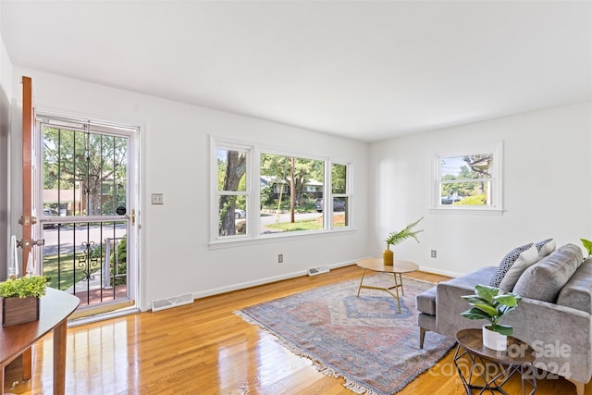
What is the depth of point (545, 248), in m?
2.563
